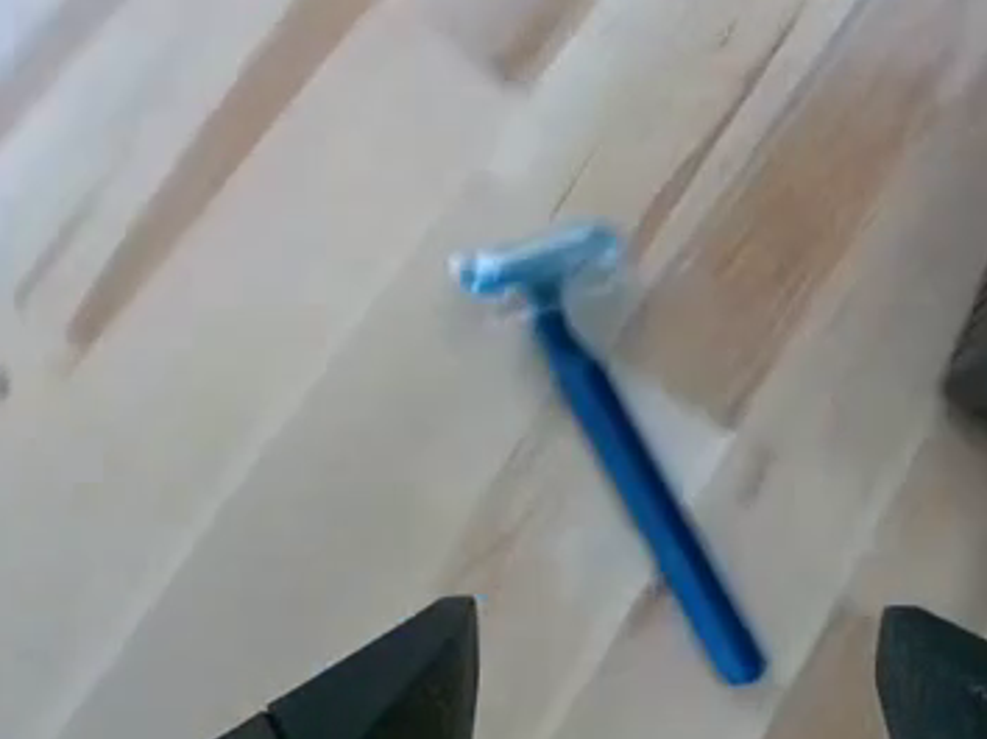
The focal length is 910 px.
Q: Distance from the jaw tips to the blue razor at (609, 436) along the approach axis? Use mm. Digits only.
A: 113
